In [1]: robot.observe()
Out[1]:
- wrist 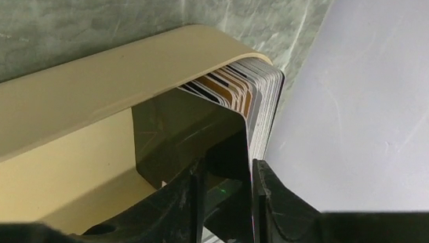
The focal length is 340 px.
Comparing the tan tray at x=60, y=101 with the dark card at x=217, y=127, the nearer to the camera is the tan tray.
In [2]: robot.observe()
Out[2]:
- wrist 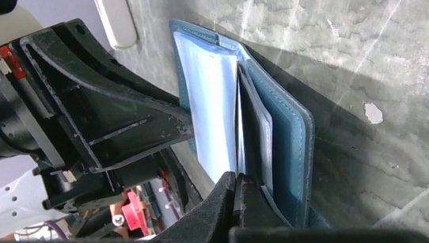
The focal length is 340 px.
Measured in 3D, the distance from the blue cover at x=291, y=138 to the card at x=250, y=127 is 27 mm.
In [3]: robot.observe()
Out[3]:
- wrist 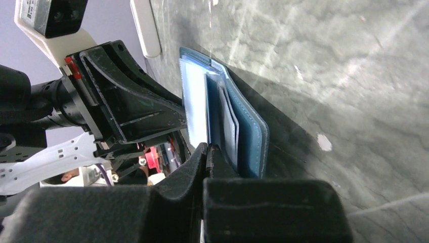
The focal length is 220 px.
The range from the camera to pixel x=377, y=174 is 69 mm.
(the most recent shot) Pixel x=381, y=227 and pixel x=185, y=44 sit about 216 mm from each other.
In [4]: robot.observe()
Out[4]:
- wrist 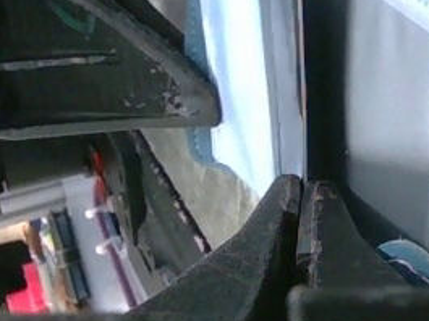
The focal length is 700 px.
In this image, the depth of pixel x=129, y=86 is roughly 235 mm.
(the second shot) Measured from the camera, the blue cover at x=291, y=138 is 128 mm away.
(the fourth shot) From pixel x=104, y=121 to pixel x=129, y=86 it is 14 mm.
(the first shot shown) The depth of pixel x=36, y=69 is 143 mm.
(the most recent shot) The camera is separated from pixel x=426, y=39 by 109 mm.
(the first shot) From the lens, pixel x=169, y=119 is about 167 mm away.
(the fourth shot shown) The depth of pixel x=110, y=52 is 232 mm.
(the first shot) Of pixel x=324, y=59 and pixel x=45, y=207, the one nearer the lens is pixel x=45, y=207.
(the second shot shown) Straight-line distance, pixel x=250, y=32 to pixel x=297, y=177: 70 mm.
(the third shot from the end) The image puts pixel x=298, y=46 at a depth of 127 mm.
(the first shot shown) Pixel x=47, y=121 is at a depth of 120 mm.
